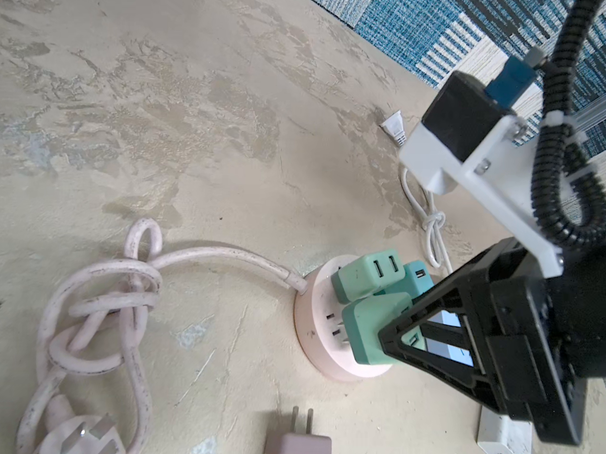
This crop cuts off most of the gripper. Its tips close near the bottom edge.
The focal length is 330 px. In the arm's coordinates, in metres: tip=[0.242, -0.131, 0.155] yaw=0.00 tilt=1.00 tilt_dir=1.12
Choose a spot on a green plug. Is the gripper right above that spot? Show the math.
Green plug: pixel (373, 327)
Where the gripper would land: (199, 430)
Offset right in the image ≈ 0.087 m
Offset up in the image ≈ 0.059 m
Image right, in the arm's axes = (cos(yaw), sin(yaw)) = (cos(0.00), sin(0.00)) = (1.000, 0.000)
Image up, in the arm's axes = (-sin(yaw), cos(yaw)) = (0.000, 1.000)
Move = offset right * image right + offset up * image up = 0.087 * (1.000, 0.000) + 0.059 * (0.000, 1.000) = (0.087, 0.059) m
Target = tip + move = (0.242, -0.131) + (0.087, 0.059) = (0.329, -0.072) m
Length of the move = sqrt(0.087^2 + 0.059^2) = 0.105 m
Lined up (within 0.02 m)? 0.105 >= 0.02, so no
